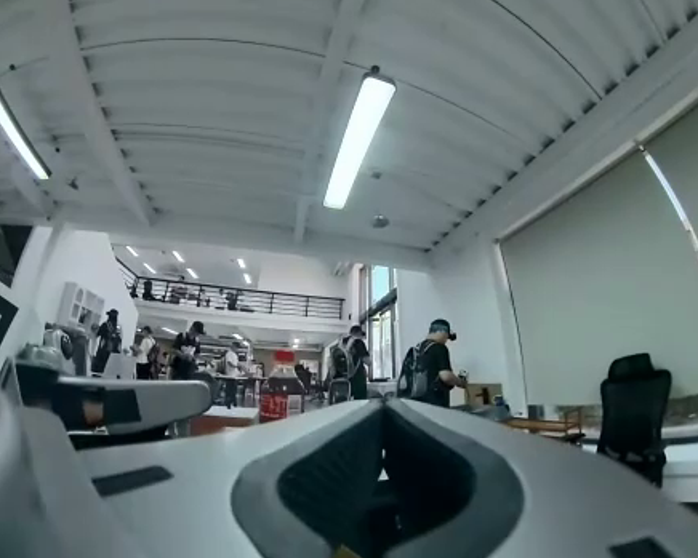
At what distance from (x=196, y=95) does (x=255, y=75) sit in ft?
1.623

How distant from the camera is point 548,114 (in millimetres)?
1298

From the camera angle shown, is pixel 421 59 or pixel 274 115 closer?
pixel 421 59

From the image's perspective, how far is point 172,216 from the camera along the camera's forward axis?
107.94 inches

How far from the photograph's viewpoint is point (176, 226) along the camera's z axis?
2754mm

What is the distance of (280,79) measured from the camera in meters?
1.350

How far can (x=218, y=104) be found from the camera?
4.907 feet

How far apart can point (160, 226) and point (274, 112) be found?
220.6cm

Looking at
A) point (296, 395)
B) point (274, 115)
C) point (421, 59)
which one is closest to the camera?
point (296, 395)

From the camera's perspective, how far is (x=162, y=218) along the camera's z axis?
8.899ft

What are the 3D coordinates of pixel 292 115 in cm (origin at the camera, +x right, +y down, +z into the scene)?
(-45.5, -122.3, 162.6)

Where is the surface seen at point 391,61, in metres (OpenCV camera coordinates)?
(0.225, -1.377, 1.205)

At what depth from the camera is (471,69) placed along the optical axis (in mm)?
1163

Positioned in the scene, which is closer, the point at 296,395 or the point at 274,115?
the point at 296,395

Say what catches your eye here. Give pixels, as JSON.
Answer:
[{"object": "office chair", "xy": [637, 419]}]

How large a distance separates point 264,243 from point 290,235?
1.100 ft

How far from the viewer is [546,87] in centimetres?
110.9

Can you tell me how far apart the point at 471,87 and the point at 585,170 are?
1.138 metres
